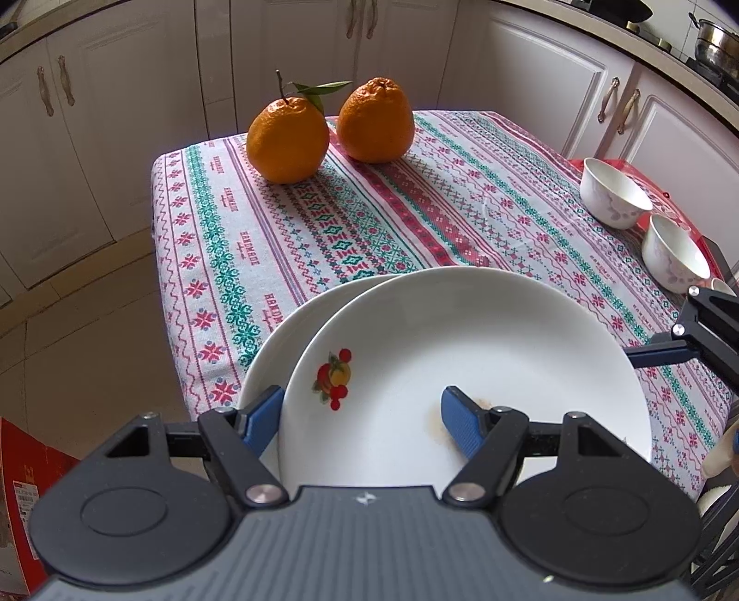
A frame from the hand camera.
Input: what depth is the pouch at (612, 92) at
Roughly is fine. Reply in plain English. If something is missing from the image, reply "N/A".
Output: N/A
Input: How far into the scene is the point at (267, 290), counting from the camera? Roughly is fine. Reply in plain English.
Output: Estimated at 0.23 m.
Input: Under 0.6 m from the camera, the patterned tablecloth at (416, 208)? (yes/no)
If something is missing from the image, reply "N/A".
Output: Yes
Input: How much is the distance from the point at (323, 279) to the white plate at (485, 351)? Roughly is fine. Reply in plain English. If something is missing from the image, reply "N/A".
Output: It comes to 0.13 m.
Input: What's the camera depth reading for the point at (238, 334)? Roughly is fine. Reply in plain English.
Output: The depth is 0.21 m.
